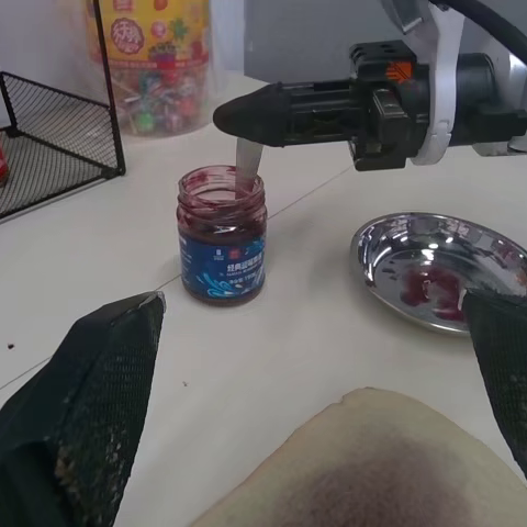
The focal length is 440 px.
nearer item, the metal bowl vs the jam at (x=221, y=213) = jam
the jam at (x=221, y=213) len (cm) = 9
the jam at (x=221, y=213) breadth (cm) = 5
